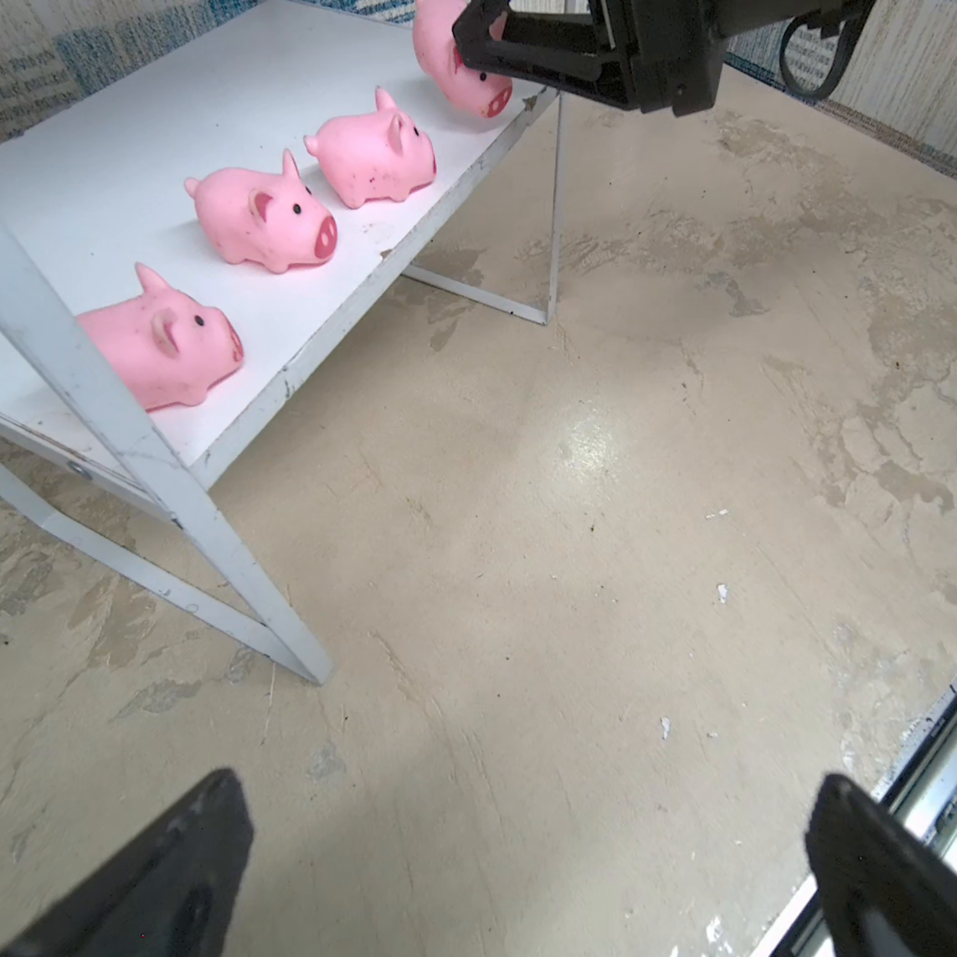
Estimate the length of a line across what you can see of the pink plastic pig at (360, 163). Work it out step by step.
Physical size ≈ 3.9 cm
Edges: (331, 184), (415, 126)
Apparent size = √((415 - 331)² + (184 - 126)²) = 102 px
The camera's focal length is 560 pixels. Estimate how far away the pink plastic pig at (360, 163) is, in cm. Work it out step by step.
Distance = focal length · physical size / apparent size = 560 · 3.9 / 102 = 21.4 cm
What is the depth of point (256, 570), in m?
0.203
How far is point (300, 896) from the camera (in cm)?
24.5
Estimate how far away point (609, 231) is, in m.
0.504
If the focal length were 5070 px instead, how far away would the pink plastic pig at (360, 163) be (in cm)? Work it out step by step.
Distance = focal length · physical size / apparent size = 5070 · 3.9 / 102 = 193.9 cm
